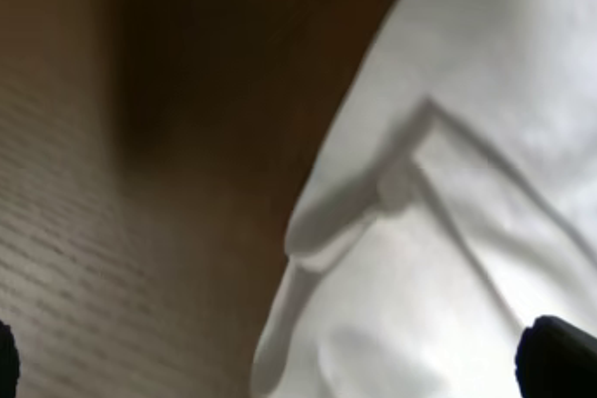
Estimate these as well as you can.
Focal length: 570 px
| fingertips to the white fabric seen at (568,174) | 170 millimetres |
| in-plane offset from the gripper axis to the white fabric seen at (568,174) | 116 millimetres to the right / 32 millimetres down |
